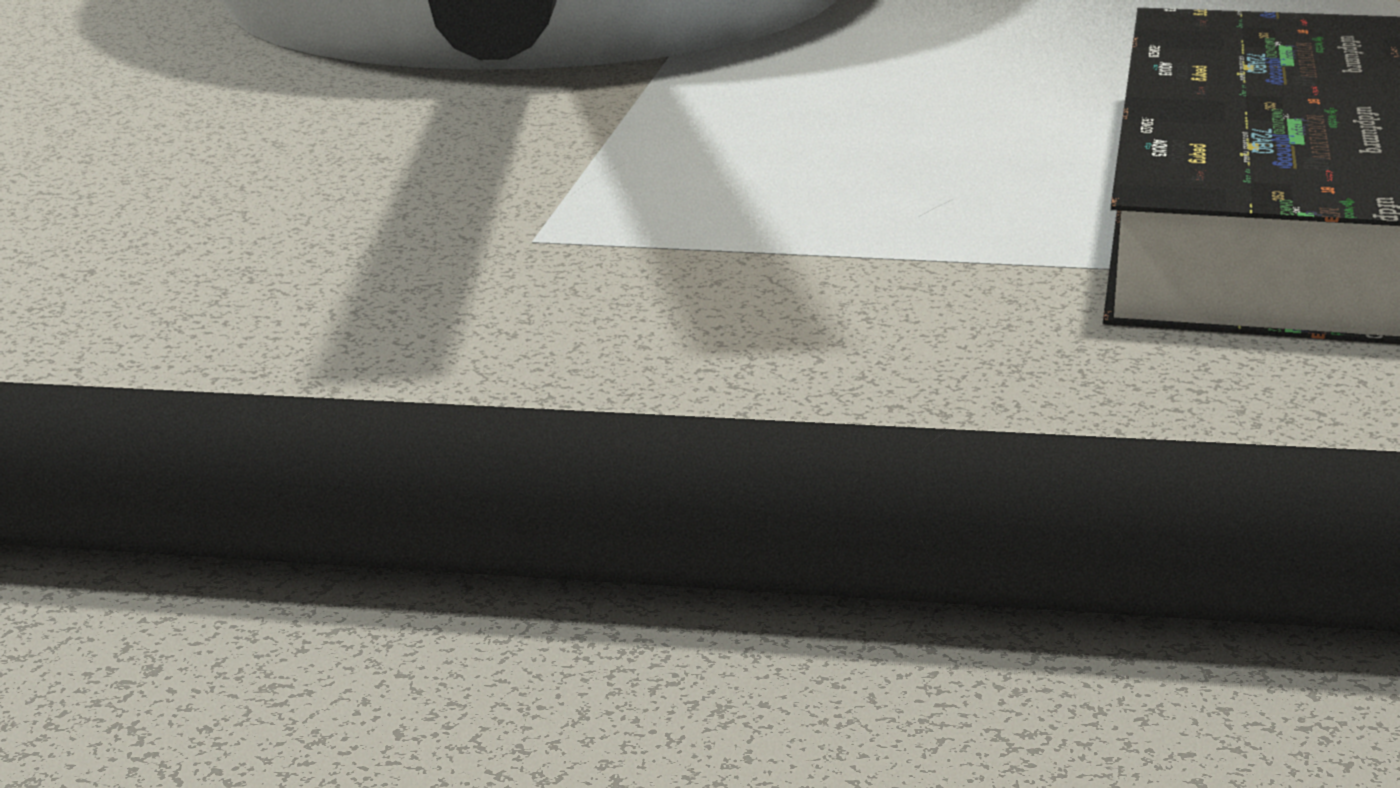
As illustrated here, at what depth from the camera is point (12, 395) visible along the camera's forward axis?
0.985 ft

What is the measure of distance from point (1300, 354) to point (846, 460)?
0.415 feet

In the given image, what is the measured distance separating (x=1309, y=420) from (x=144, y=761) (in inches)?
7.79

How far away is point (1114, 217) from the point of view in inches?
17.08

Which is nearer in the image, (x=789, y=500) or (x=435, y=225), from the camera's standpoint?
(x=789, y=500)

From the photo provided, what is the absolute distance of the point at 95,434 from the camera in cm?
29.3

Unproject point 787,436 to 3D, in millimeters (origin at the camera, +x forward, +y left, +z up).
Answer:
(282, -12, -6)

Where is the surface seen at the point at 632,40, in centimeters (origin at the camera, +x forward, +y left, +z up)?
(55.0, 1.8, 9.6)

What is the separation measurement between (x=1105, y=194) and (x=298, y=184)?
184 millimetres

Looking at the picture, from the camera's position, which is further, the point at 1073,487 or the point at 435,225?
the point at 435,225

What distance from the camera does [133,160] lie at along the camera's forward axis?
0.485m

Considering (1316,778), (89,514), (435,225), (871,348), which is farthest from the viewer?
(435,225)

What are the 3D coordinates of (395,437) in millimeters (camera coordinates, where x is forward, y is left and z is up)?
(288, 43, -6)

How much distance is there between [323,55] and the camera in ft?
1.859

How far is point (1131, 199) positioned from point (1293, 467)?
0.112 meters

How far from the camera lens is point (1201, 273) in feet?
1.226

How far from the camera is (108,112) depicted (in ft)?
1.713

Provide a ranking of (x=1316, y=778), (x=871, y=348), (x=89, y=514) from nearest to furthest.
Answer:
(x=1316, y=778) < (x=89, y=514) < (x=871, y=348)

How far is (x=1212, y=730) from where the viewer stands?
25.9 centimetres

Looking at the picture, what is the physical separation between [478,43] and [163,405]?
9.5cm

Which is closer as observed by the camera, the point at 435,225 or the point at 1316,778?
the point at 1316,778

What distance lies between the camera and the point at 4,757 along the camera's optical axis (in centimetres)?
25.9

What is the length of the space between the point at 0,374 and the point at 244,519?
105mm
